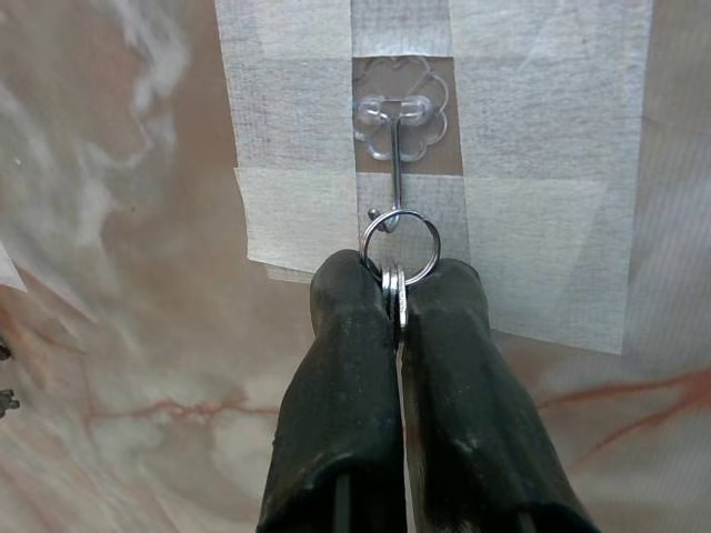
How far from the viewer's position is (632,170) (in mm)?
93

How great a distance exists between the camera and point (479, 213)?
0.353 feet

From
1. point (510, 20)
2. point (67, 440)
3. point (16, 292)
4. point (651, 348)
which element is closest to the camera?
point (510, 20)

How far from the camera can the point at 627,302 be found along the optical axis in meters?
0.105

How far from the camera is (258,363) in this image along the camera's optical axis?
0.524 feet

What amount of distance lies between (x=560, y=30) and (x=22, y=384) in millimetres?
281

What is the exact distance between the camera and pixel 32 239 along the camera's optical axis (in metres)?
0.171

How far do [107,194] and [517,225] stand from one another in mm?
129

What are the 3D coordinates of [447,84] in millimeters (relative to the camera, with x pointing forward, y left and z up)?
(97, -18, 39)

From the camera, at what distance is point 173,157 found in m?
0.131

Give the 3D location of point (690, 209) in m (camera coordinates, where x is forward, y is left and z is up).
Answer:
(0.093, -0.067, 0.011)

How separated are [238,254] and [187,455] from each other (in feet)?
0.402

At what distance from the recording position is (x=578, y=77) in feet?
0.290

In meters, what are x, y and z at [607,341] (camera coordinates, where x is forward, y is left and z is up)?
(0.111, -0.060, -0.019)

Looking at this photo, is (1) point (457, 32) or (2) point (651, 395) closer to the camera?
(1) point (457, 32)

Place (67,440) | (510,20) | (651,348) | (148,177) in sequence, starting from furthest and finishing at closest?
(67,440) → (148,177) → (651,348) → (510,20)

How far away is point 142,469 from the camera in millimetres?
228

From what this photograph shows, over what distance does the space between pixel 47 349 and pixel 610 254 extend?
23.2 centimetres

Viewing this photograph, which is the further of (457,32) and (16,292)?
(16,292)

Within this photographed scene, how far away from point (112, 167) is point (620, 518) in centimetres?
19.2

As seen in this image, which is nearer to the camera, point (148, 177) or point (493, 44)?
point (493, 44)

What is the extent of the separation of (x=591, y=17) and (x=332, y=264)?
7.3 centimetres

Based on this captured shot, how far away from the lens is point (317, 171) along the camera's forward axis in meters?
0.117
